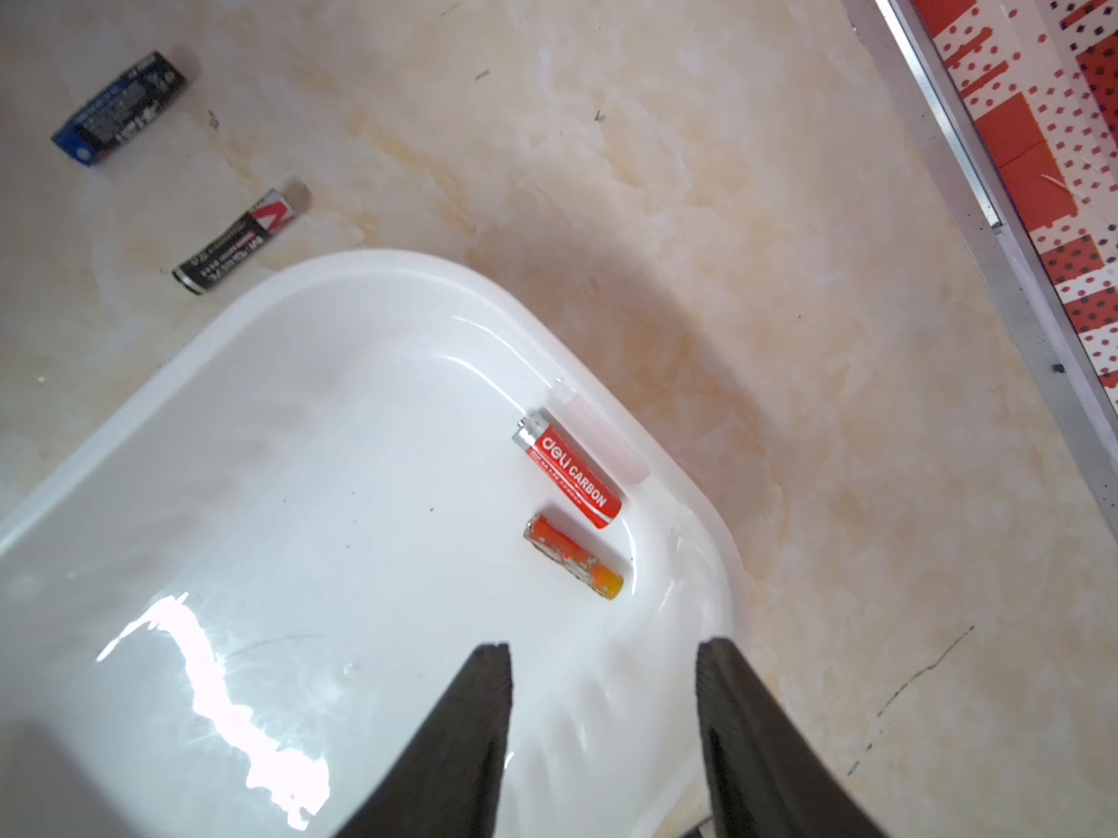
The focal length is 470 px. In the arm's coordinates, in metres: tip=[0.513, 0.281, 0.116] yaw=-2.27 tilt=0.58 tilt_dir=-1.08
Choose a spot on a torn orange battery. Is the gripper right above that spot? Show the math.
Torn orange battery: at (545, 536)
Going straight down, the gripper lands at: (545, 567)
Gap right in the image ≈ -0.001 m
Gap up in the image ≈ 0.012 m
Image right, in the arm's axes = (cos(yaw), sin(yaw)) = (cos(-2.27), sin(-2.27)) = (-0.644, -0.765)
Image up, in the arm's axes = (-sin(yaw), cos(yaw)) = (0.765, -0.644)
Move = gap right × image right + gap up × image up = -0.001 × (-0.644, -0.765) + 0.012 × (0.765, -0.644) = (0.010, -0.007) m
Goal = tip + move = (0.513, 0.281) + (0.010, -0.007) = (0.523, 0.274) m
Length of the move = √(0.010² + (-0.007)²) = 0.012 m
Lined up (within 0.02 m)? 0.012 < 0.02, so yes
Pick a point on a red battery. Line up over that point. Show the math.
Red battery: at (549, 449)
Going straight down, the gripper lands at: (545, 567)
Gap right in the image ≈ 0.000 m
Gap up in the image ≈ 0.043 m
Image right, in the arm's axes = (cos(yaw), sin(yaw)) = (cos(-2.27), sin(-2.27)) = (-0.644, -0.765)
Image up, in the arm's axes = (-sin(yaw), cos(yaw)) = (0.765, -0.644)
Move = gap right × image right + gap up × image up = 0.000 × (-0.644, -0.765) + 0.043 × (0.765, -0.644) = (0.033, -0.028) m
Goal = tip + move = (0.513, 0.281) + (0.033, -0.028) = (0.546, 0.253) m
Length of the move = √(0.033² + (-0.028)²) = 0.043 m
Lined up before the move (within 0.02 m)? 0.043 ≥ 0.02, so no
